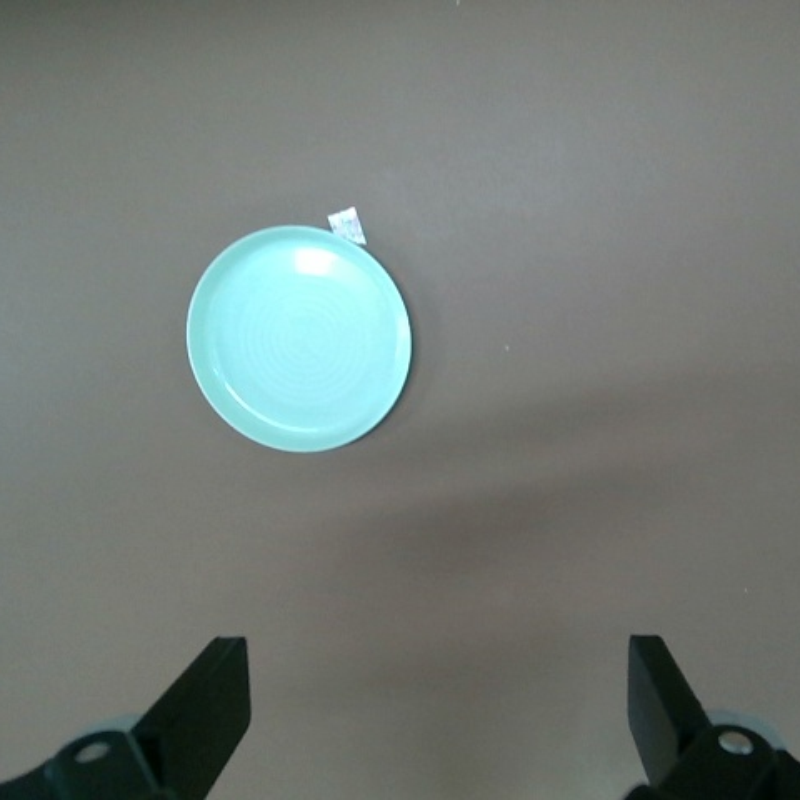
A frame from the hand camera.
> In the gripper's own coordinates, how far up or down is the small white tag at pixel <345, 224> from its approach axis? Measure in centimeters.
Up 18.0 cm.
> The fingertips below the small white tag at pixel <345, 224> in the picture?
Yes.
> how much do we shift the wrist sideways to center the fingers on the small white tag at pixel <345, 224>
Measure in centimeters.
Left 10.1 cm.
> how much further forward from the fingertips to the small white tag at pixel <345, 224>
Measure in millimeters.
385 mm.
